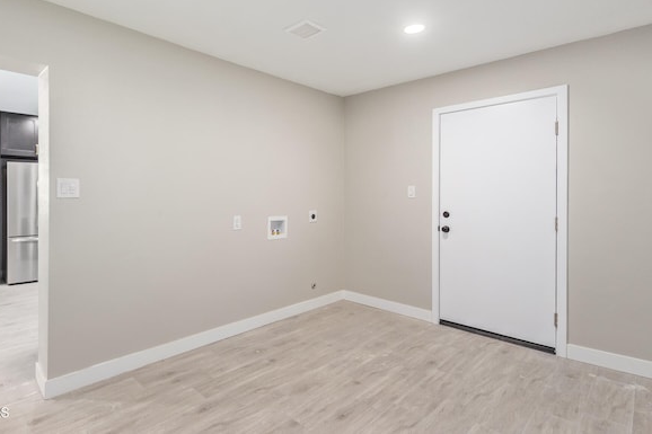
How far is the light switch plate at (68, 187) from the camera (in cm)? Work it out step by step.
Opposite edges: (56, 188), (80, 188)
True size ≈ 15.7 cm
Size in the image = 80 − 56 = 24 px
Focal length ≈ 360 px
Depth = focal length × true size ÷ size in the image = 360 × 15.7 ÷ 24 = 235.5 cm
